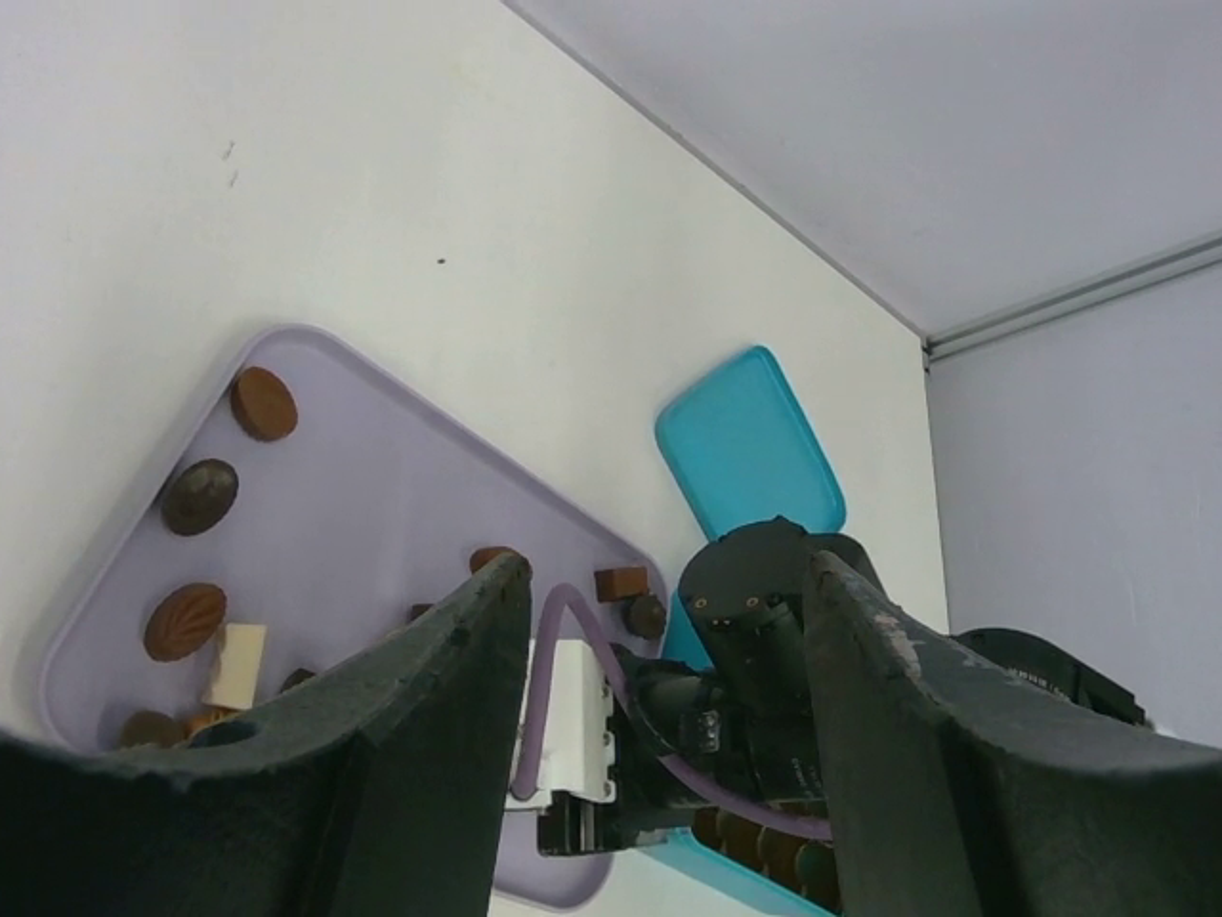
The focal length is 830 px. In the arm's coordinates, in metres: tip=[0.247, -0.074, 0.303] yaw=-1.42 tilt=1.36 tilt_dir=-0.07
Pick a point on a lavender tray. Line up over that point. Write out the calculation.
Lavender tray: at (379, 495)
Where the gripper would land: (162, 693)
Error right in the picture ~ 0.082 m
Error up in the picture ~ 0.108 m
Picture right, in the arm's axes = (cos(yaw), sin(yaw)) = (cos(-1.42), sin(-1.42)) = (0.150, -0.989)
Picture up, in the arm's axes = (-sin(yaw), cos(yaw)) = (0.989, 0.150)
Move = error right * picture right + error up * picture up = 0.082 * (0.150, -0.989) + 0.108 * (0.989, 0.150) = (0.119, -0.065) m
Goal = tip + move = (0.247, -0.074) + (0.119, -0.065) = (0.366, -0.139) m
Length of the move = sqrt(0.119**2 + (-0.065)**2) = 0.136 m
Already lined up (within 0.02 m)? 0.136 >= 0.02, so no
